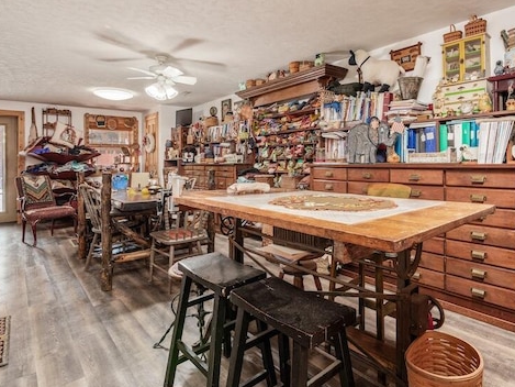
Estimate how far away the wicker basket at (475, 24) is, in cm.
274.0
